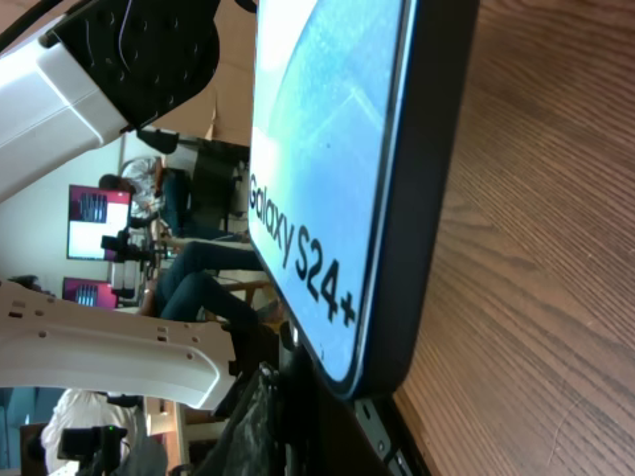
- I'd like the distance from the camera to the spot at pixel [487, 398].
- Along the camera's viewing axis, the spot at pixel [487, 398] is 12.9 inches out.
- As seen in the photo, which lies farther from the camera: the spot at pixel [492, 242] or the spot at pixel [148, 83]?
- For the spot at pixel [492, 242] versus the spot at pixel [148, 83], the deeper object is the spot at pixel [492, 242].
- how far away is the spot at pixel [205, 109] from the camera in this shot
- Measured from the camera, the spot at pixel [205, 109] is 31.1 inches away.
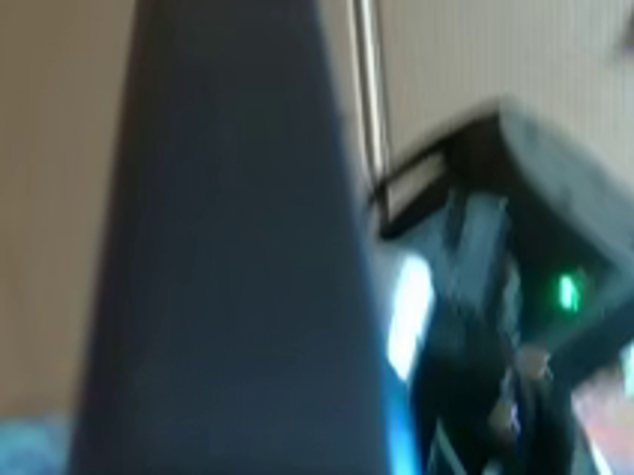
- I'd like the distance from the camera to the spot at pixel [189, 153].
- Along the camera's viewing axis, the spot at pixel [189, 153] is 2.6 inches out.
- As seen in the photo, which lies farther from the camera: the spot at pixel [569, 153] or the spot at pixel [593, 231]?
- For the spot at pixel [569, 153] versus the spot at pixel [593, 231], the deeper object is the spot at pixel [569, 153].
- how far away is the spot at pixel [106, 73] from the camera in this shot
- Measured from the camera, the spot at pixel [106, 73] is 36.8 inches away.
